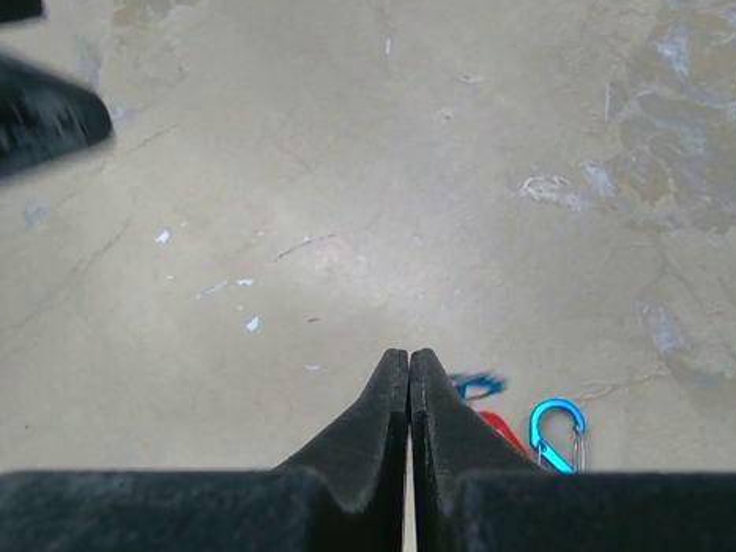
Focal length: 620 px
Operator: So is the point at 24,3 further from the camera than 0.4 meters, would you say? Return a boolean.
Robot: false
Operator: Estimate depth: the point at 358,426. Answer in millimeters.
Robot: 95 millimeters from the camera.
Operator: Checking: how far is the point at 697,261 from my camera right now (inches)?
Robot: It's 9.9 inches away.
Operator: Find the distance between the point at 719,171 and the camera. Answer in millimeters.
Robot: Roughly 260 millimeters from the viewpoint.
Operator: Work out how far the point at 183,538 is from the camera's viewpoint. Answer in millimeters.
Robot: That's 32 millimeters.
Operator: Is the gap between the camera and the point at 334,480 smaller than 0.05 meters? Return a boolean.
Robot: false
